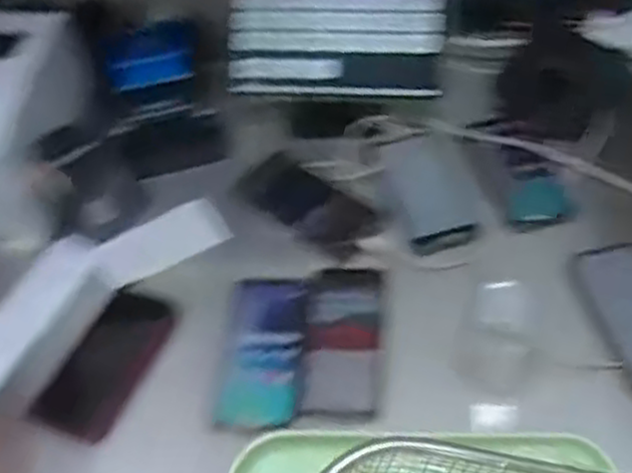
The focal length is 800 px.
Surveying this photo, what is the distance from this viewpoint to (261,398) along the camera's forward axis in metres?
0.751

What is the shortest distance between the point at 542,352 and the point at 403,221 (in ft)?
0.736

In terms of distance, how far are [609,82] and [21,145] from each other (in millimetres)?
732

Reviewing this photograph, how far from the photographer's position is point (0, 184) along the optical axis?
0.860m

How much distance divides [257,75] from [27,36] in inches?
10.17

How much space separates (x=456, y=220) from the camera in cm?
88.8

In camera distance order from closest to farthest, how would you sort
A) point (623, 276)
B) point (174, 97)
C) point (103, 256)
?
point (623, 276)
point (103, 256)
point (174, 97)

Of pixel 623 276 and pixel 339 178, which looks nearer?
pixel 623 276

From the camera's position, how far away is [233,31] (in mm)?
978

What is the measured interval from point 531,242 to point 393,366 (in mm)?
207

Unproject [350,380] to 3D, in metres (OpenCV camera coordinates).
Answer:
(0.033, 0.138, 0.761)

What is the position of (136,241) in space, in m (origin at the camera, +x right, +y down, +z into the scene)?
(-0.197, 0.006, 0.889)

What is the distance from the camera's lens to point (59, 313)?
2.755 feet

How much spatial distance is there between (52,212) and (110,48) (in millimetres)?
207

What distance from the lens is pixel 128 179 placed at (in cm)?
96.1

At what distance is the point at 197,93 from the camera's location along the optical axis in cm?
100.7

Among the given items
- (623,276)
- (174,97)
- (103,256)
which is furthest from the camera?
(174,97)

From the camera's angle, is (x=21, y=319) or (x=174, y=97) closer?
(x=21, y=319)

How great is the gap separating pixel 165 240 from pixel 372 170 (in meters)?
0.252

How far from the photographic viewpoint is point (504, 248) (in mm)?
842

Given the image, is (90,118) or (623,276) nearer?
(623,276)

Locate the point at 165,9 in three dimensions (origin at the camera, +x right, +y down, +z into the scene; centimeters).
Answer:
(-18.5, -28.0, 100.2)

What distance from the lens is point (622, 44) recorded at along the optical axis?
3.371 ft
